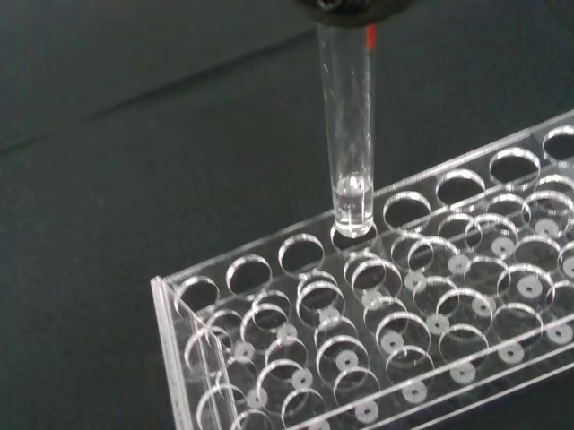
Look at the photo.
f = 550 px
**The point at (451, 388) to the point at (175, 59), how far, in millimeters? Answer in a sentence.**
The real-world distance between the point at (451, 388) and the point at (175, 59) is approximately 329 millimeters.

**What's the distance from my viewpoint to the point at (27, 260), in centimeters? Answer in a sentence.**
Relative to the camera, the point at (27, 260) sits at a depth of 36.3 centimeters.

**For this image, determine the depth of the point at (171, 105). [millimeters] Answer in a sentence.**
The point at (171, 105) lies at roughly 417 millimeters from the camera.

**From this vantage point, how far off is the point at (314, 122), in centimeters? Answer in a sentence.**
The estimated depth of the point at (314, 122) from the camera is 37.3 centimeters.

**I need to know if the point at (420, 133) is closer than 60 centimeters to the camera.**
yes

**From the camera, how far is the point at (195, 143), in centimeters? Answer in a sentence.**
From the lens, the point at (195, 143) is about 38.8 centimeters away.

